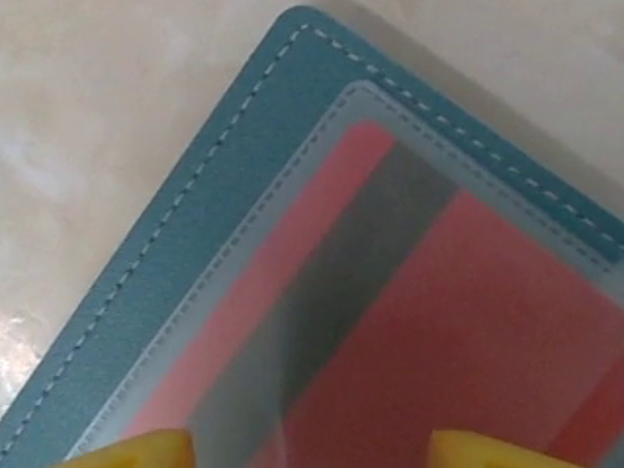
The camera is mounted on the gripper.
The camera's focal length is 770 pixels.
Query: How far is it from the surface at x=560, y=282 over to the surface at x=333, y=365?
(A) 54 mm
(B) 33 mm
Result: B
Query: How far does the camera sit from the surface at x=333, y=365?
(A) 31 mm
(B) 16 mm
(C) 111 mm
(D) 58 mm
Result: C
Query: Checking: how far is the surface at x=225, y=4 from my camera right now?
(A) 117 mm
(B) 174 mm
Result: A
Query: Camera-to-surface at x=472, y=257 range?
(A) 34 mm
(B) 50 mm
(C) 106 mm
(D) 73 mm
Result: C
